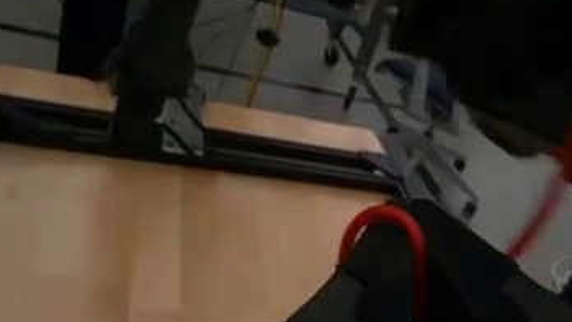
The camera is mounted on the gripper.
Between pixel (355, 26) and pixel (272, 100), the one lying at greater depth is pixel (355, 26).
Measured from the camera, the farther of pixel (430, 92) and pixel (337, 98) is pixel (337, 98).
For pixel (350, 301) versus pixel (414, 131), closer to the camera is pixel (350, 301).
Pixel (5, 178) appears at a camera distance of 2.0 ft.
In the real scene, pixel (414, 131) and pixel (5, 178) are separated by 6.9 ft, point to point.
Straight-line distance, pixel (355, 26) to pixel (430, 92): 4.1 ft.
